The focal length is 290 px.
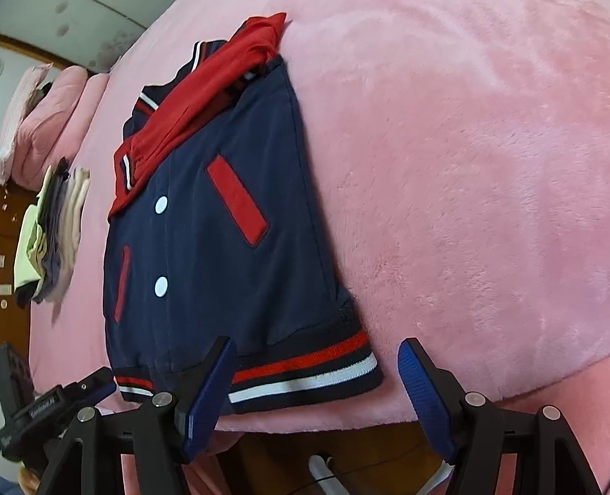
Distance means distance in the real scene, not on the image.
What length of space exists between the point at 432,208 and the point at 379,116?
0.081 m

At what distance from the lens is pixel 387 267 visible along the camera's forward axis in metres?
0.164

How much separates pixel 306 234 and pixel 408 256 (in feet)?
0.227

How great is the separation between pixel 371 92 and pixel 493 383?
0.704 feet

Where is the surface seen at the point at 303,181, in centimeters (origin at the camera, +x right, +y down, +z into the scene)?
(-0.1, -4.8, 20.3)

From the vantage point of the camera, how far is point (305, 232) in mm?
193

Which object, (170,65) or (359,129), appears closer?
(359,129)

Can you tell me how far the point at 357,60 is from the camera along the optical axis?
0.210 metres

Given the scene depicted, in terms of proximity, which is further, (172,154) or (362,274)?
(172,154)

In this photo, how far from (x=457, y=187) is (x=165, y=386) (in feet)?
0.990

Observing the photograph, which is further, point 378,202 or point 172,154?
point 172,154

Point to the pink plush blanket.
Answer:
(490,163)

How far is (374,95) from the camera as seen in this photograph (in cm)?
19.3

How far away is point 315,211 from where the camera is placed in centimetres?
19.2

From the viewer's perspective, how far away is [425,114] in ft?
0.552

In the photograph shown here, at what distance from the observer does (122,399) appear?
0.290 metres

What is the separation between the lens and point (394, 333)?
0.503ft

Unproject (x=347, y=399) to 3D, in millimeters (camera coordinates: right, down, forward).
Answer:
(26, 95, 159)
